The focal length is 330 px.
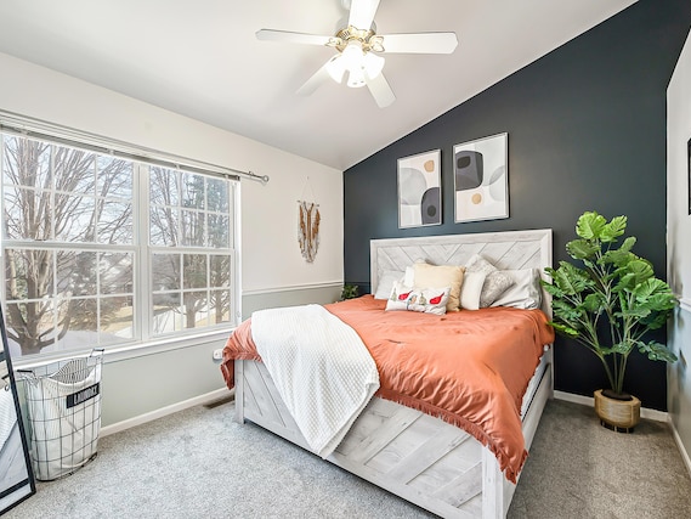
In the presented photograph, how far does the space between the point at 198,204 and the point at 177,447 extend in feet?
6.43

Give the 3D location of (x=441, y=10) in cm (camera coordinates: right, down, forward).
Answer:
(67, -175, 233)

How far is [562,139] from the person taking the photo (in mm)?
2966

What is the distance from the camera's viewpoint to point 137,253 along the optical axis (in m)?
2.57

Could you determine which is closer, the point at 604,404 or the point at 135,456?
the point at 135,456

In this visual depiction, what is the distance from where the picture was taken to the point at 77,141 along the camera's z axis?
222 centimetres

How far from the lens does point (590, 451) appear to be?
211 centimetres

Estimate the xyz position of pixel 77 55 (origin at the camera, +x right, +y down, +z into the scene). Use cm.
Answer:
(-169, -128, 204)

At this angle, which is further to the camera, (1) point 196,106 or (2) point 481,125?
(2) point 481,125

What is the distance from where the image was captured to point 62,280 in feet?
7.29

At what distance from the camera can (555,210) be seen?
3.00 m

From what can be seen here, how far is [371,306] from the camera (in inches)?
122

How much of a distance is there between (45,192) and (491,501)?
3064 millimetres

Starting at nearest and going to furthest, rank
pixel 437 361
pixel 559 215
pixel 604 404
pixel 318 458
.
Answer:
pixel 437 361, pixel 318 458, pixel 604 404, pixel 559 215

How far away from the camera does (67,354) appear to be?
2.20m

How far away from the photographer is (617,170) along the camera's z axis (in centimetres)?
272

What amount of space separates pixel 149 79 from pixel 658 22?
3.83 m

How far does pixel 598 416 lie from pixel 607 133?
2.25 metres

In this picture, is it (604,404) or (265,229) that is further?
(265,229)

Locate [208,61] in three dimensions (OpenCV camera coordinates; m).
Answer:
(-0.98, -1.41, 2.33)

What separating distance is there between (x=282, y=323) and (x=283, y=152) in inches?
88.8

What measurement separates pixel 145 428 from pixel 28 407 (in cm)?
74

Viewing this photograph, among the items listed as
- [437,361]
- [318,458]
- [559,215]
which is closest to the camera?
[437,361]
